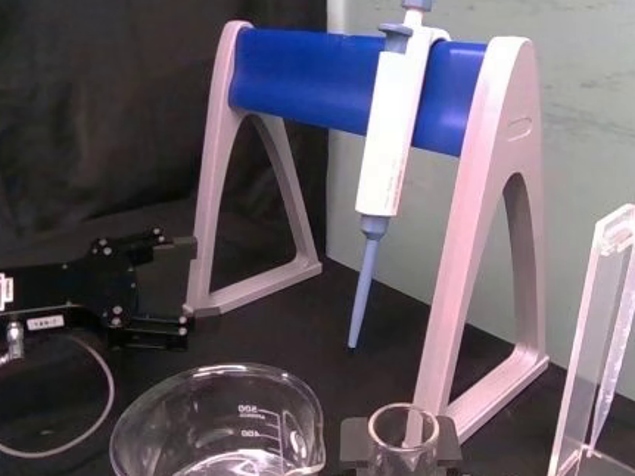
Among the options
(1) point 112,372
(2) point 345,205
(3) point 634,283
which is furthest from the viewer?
(2) point 345,205

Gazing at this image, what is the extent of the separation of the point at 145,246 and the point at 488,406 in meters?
0.29

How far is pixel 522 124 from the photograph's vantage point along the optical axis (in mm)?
349

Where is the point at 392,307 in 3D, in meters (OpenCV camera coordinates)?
(0.079, 0.072, 0.600)

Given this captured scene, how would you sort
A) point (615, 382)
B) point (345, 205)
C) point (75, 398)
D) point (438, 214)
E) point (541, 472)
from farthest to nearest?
point (345, 205) → point (438, 214) → point (75, 398) → point (541, 472) → point (615, 382)

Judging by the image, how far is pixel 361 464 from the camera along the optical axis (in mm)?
140

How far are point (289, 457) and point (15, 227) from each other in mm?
625

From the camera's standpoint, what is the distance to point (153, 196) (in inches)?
35.05

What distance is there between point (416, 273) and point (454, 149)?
67.6cm

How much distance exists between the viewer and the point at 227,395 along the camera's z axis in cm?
31.1

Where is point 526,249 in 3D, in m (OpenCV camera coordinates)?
(0.153, 0.009, 0.414)

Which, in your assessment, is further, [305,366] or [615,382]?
[305,366]

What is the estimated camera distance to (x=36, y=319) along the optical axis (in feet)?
1.25

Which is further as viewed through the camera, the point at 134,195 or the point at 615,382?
the point at 134,195

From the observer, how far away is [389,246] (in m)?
1.05

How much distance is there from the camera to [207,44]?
2.789 ft

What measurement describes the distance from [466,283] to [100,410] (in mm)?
300

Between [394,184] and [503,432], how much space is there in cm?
20.7

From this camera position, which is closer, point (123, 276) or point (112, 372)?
point (123, 276)

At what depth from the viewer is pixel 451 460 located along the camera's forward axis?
0.455 ft

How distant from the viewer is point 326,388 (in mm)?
486

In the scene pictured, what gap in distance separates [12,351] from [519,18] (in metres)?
0.69

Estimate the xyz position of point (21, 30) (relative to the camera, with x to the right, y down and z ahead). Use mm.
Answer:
(-354, -249, 720)
